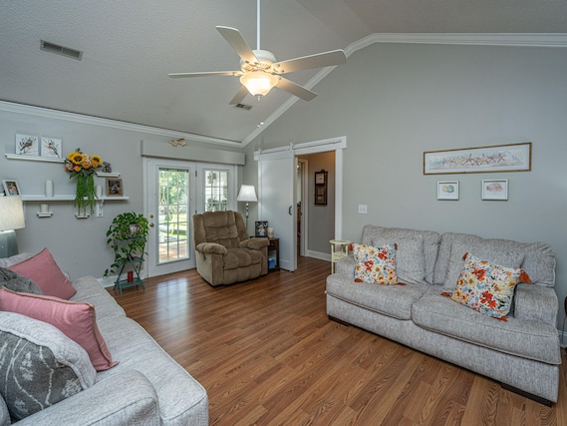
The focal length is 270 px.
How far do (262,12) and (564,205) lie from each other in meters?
3.40

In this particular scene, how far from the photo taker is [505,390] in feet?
6.56

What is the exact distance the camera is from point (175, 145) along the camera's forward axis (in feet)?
14.6

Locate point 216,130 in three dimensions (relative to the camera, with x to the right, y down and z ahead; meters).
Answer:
(-1.22, -1.50, 4.86)

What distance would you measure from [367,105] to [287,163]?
61.8 inches

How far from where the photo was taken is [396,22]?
10.0 feet

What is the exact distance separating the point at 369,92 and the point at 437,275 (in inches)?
97.5

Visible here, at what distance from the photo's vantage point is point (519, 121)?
2747 mm

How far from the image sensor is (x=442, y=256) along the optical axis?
2828mm

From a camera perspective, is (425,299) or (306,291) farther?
(306,291)

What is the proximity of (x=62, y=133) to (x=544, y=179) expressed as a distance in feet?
17.8

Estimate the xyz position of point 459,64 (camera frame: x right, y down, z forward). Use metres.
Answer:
(1.90, -1.61, 3.05)

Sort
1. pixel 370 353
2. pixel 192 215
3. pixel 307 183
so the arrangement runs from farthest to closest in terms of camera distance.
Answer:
pixel 307 183, pixel 192 215, pixel 370 353

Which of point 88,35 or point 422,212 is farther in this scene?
point 422,212

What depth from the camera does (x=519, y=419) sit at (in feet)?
5.72

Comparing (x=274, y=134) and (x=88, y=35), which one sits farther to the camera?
(x=274, y=134)

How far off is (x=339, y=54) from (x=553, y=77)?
2285 mm

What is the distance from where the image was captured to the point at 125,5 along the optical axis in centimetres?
233

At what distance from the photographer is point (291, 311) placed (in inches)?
126

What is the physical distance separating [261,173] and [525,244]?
3.88 m

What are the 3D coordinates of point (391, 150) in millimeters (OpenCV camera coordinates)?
(1375, -809, 3576)

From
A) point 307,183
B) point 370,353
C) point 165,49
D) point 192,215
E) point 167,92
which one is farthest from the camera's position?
point 307,183

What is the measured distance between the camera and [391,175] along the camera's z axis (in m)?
3.59
